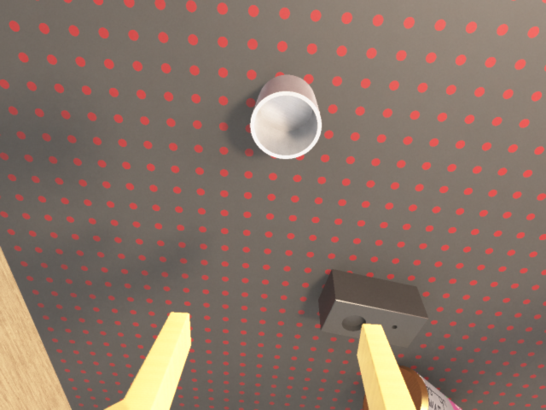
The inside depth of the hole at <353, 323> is 0.005 meters.
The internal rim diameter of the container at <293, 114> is 0.037 meters.
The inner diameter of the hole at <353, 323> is 0.020 meters.
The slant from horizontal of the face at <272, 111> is 0 degrees.
